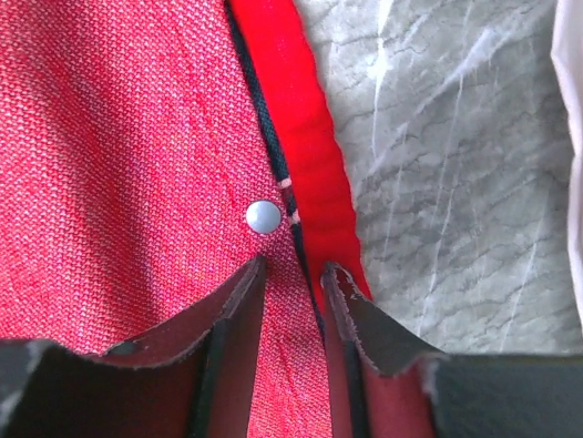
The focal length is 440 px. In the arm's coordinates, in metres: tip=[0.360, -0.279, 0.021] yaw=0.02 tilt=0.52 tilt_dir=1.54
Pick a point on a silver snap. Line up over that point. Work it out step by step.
Silver snap: pixel (262, 215)
Where the gripper would land: (292, 269)
Gap right in the picture ≈ -0.010 m
Gap up in the picture ≈ 0.020 m
Picture right, in the arm's axes = (cos(yaw), sin(yaw)) = (cos(0.02), sin(0.02)) = (1.000, 0.020)
Picture up, in the arm's axes = (-sin(yaw), cos(yaw)) = (-0.020, 1.000)
Move = gap right × picture right + gap up × picture up = -0.010 × (1.000, 0.020) + 0.020 × (-0.020, 1.000) = (-0.010, 0.020) m
Target = tip + move = (0.360, -0.279) + (-0.010, 0.020) = (0.350, -0.259) m
Distance to move = √((-0.010)² + 0.020²) = 0.022 m
Already lined up (within 0.02 m)? 0.022 ≥ 0.02, so no
